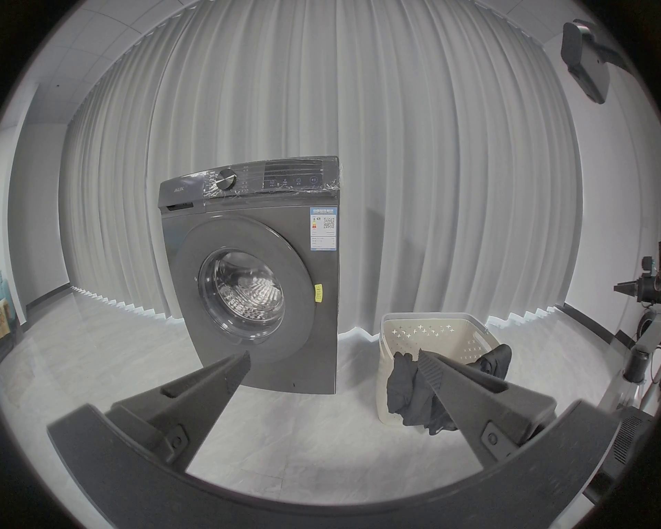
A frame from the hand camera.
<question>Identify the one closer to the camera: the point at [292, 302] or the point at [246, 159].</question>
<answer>The point at [292, 302].</answer>
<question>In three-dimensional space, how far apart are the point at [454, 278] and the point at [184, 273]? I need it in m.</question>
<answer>1.255 m.</answer>
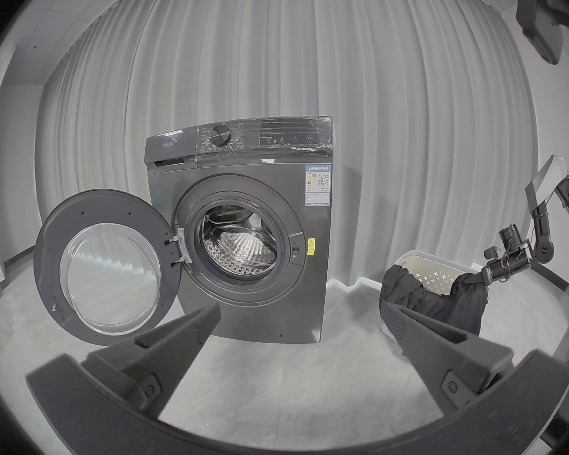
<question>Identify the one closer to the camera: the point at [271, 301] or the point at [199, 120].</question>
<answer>The point at [271, 301].</answer>
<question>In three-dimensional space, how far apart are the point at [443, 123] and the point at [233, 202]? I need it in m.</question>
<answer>1.203 m.</answer>
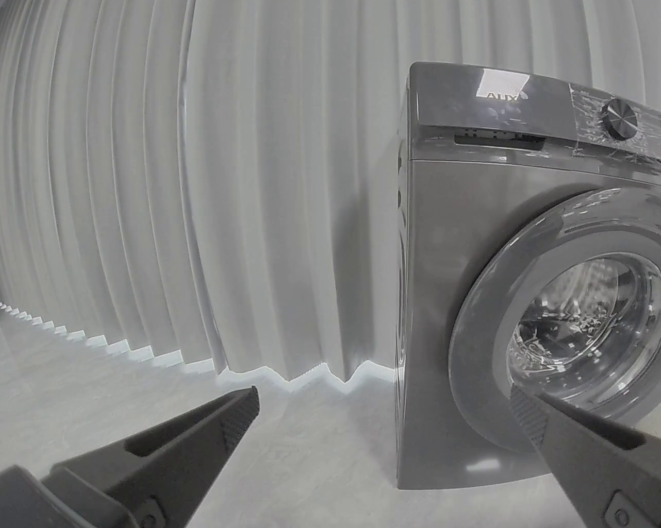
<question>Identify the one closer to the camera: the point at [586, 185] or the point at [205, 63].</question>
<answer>The point at [586, 185].</answer>
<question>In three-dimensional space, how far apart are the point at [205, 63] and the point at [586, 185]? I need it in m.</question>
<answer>1.000 m.</answer>
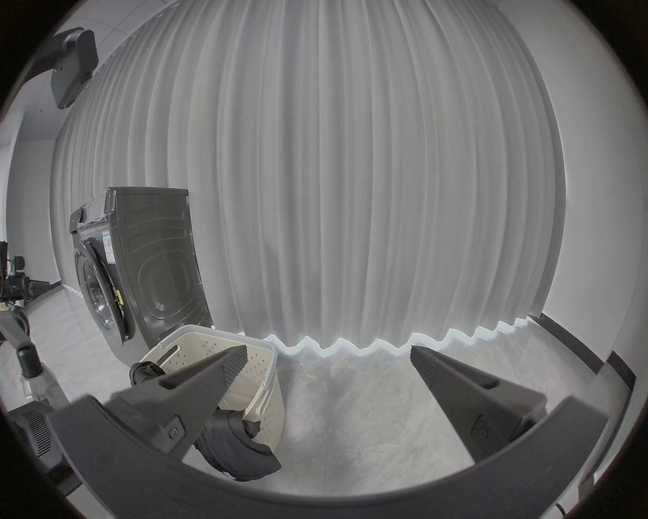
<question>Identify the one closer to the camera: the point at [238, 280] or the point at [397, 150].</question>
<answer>The point at [397, 150].</answer>
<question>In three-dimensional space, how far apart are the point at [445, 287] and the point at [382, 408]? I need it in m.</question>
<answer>0.605 m.</answer>
